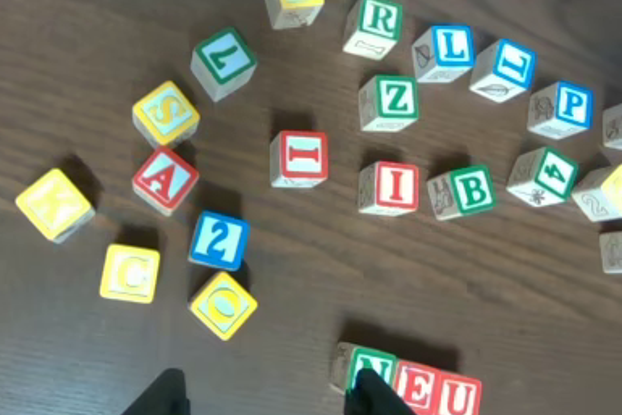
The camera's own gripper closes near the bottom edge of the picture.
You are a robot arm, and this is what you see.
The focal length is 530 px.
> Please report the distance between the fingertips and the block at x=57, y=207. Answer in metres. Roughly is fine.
Around 0.23 m to the block at x=57, y=207.
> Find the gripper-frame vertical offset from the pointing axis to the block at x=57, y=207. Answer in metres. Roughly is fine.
Move the gripper 0.05 m down.
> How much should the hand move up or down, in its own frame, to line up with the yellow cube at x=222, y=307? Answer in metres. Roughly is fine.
You'd move 0.11 m down.
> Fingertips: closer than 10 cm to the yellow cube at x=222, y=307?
No.
